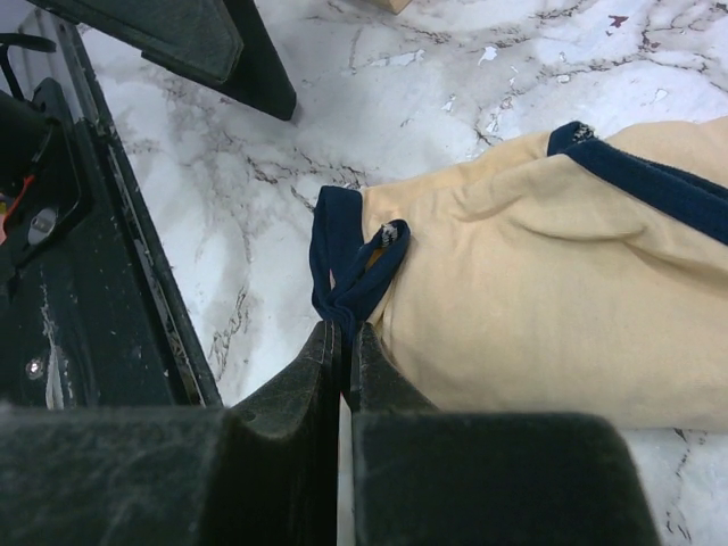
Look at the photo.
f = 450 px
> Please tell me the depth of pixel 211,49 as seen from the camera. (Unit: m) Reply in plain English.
Pixel 211,49 appears at a camera distance of 0.125 m.
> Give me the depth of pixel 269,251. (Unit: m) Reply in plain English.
From the viewpoint of this photo, pixel 269,251 is 0.201 m away.
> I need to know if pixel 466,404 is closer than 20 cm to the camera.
Yes.
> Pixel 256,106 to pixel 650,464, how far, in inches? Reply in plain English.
distance from pixel 256,106 to pixel 650,464 is roughly 8.1 in
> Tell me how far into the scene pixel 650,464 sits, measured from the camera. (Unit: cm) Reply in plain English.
Looking through the camera, pixel 650,464 is about 11.2 cm away.
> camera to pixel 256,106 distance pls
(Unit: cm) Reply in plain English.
The estimated depth of pixel 256,106 from the camera is 21.2 cm.
